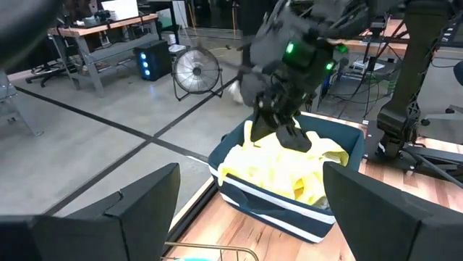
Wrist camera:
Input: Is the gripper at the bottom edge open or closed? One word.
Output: Open
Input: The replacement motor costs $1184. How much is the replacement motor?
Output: $1184
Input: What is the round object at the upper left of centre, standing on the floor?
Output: A fan
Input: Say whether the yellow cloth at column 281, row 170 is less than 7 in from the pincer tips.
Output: nope
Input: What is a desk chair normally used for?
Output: It is used for sitting on while working at a desk.
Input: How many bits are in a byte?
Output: Eight bits
